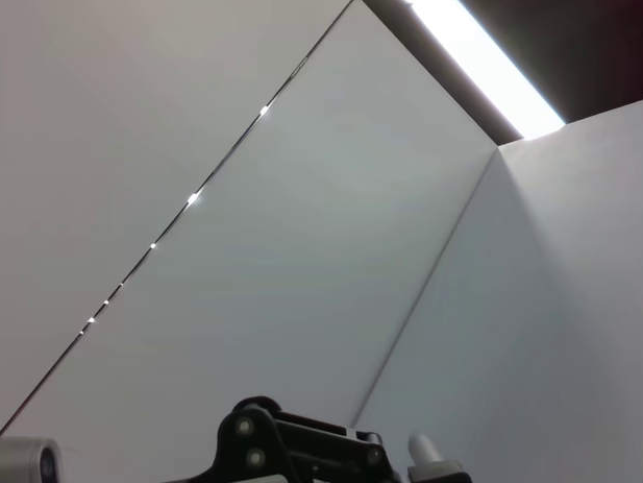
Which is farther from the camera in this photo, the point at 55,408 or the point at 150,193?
the point at 150,193

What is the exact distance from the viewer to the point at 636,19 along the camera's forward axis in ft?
7.956

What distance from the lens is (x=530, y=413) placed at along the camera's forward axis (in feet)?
2.155

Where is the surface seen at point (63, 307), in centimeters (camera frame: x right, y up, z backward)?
(-27.5, -7.0, -68.3)

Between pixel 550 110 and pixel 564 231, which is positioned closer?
pixel 564 231

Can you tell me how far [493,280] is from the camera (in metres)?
0.859

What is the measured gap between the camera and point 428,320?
904 millimetres

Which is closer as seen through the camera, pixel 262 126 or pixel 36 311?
pixel 36 311

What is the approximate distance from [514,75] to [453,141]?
1.741m

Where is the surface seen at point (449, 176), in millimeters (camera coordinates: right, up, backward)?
(210, 106, -1032)

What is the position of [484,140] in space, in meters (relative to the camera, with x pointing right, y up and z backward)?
(0.280, 0.174, -1.088)

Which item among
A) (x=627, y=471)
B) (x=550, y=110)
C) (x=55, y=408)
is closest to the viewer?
(x=627, y=471)

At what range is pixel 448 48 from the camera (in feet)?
8.992

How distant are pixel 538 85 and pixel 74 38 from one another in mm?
2364

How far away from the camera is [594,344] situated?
65.6cm

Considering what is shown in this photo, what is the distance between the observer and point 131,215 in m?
0.756

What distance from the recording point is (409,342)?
904 mm

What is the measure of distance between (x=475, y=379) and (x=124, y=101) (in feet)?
1.765

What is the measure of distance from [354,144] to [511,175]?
26.3cm

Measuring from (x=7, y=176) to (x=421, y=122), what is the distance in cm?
61.3

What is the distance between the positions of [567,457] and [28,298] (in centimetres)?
55.5

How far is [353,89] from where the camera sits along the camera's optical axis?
96.0cm

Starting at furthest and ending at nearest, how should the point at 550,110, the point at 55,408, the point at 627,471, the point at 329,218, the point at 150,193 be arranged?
1. the point at 550,110
2. the point at 329,218
3. the point at 150,193
4. the point at 55,408
5. the point at 627,471
